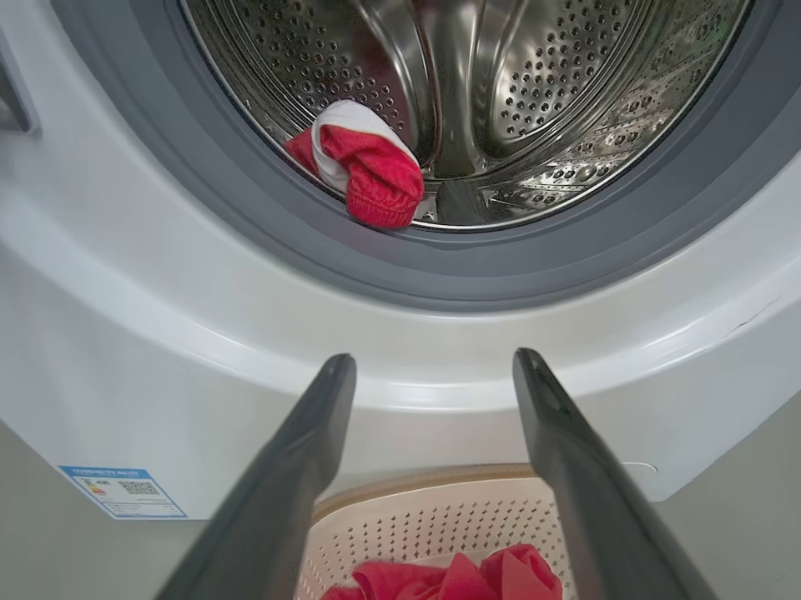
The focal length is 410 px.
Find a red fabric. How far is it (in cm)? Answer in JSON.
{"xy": [511, 577], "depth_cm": 35.8}
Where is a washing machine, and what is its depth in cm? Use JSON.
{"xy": [697, 157], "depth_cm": 22.1}
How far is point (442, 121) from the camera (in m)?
0.494
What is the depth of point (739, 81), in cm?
20.3
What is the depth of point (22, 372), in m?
0.225
